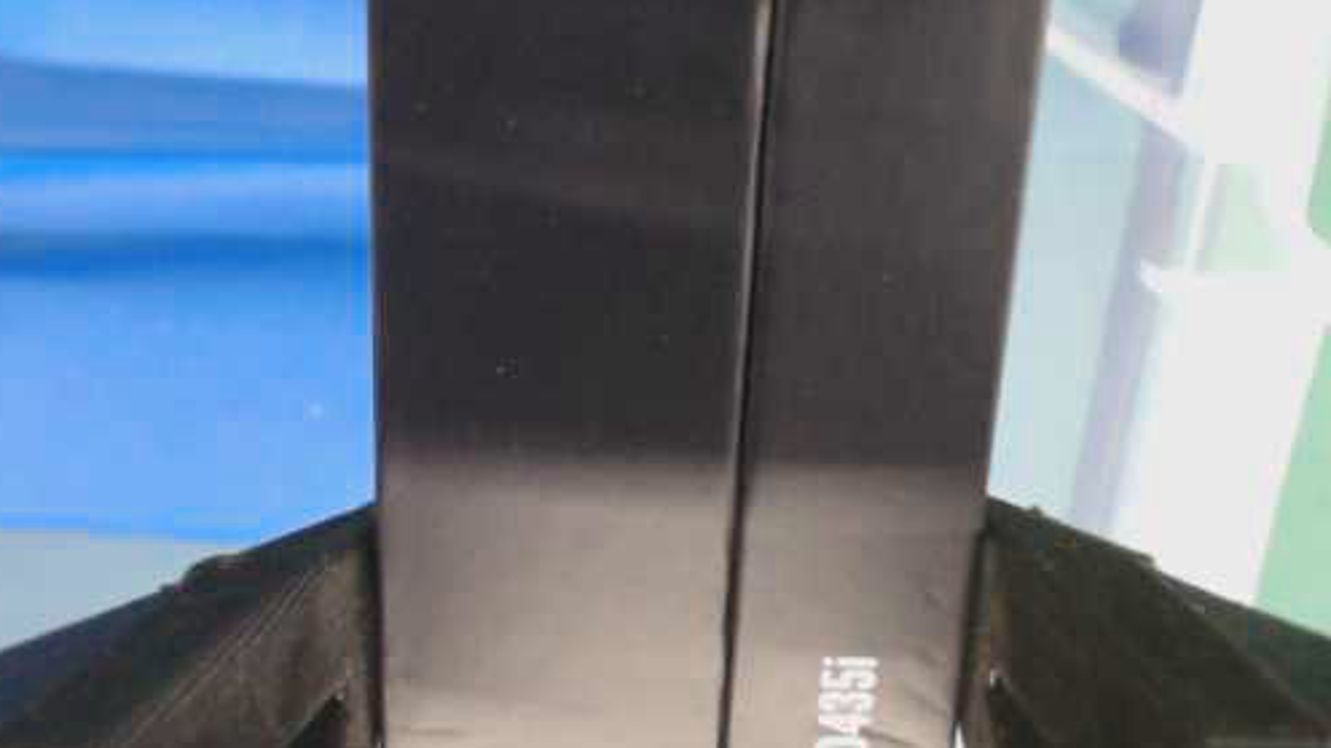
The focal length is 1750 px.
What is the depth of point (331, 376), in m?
0.370
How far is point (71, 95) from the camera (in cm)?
34.7
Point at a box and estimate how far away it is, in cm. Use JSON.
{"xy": [567, 41], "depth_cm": 12.1}
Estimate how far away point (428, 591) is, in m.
0.140
